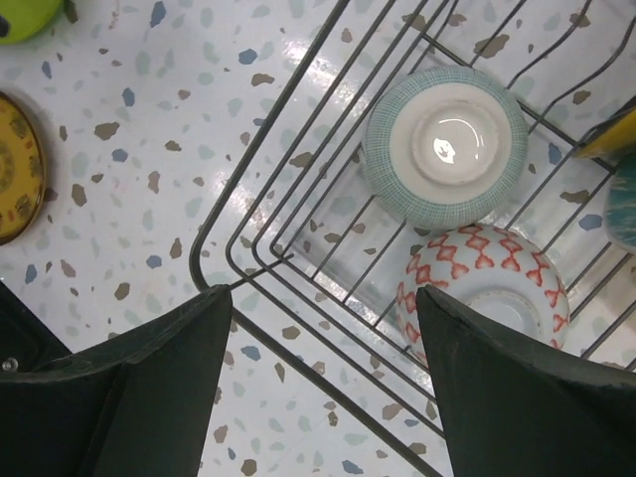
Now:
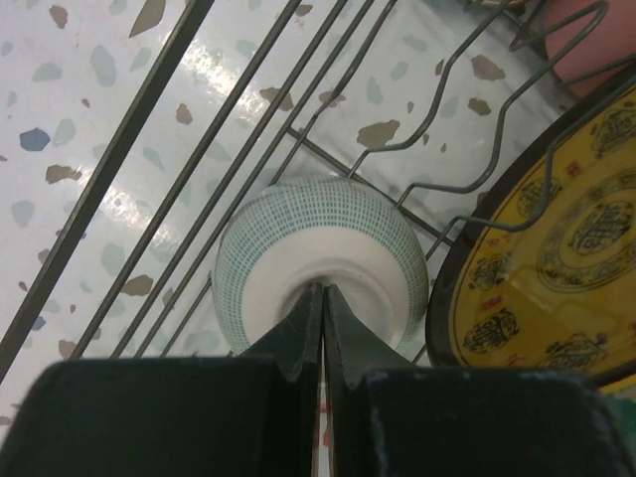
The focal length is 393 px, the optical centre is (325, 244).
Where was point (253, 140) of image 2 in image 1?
[395, 52]
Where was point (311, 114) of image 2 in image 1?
[436, 30]
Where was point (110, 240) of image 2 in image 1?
[288, 126]
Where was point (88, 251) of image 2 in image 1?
[273, 134]
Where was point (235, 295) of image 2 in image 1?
[385, 131]
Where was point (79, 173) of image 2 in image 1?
[272, 78]
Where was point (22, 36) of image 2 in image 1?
out of view
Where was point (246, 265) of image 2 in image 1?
[395, 109]
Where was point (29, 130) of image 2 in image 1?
[245, 50]
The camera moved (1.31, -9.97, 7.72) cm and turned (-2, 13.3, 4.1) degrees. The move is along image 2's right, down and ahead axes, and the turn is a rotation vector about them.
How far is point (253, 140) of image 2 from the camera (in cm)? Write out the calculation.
Same point in image 1: (395, 52)
Lens distortion: small
Corrected for the turn = (395, 52) rotated by (2, -13.3, -4.1) degrees = (289, 35)
Parallax in y = 35 - 140 = -105 px
Pixels from centre = 35 - 244 = -209 px
Depth = (focal length * move down - pixels from centre * move ahead) / parallax = (393 * (-9.97) - (-209) * 7.72) / (-105) = (-3918.21 - (-1613.48)) / (-105) = -2304.73 / (-105) = 21.9 cm
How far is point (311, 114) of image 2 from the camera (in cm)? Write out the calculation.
Same point in image 1: (436, 30)
Lens distortion: small
Corrected for the turn = (436, 30) rotated by (2, -13.3, -4.1) degrees = (328, 15)
Parallax in y = 15 - 114 = -99 px
Pixels from centre = 15 - 244 = -229 px
Depth = (focal length * move down - pixels from centre * move ahead) / parallax = (393 * (-9.97) - (-229) * 7.72) / (-99) = (-3918.21 - (-1767.88)) / (-99) = -2150.33 / (-99) = 21.7 cm
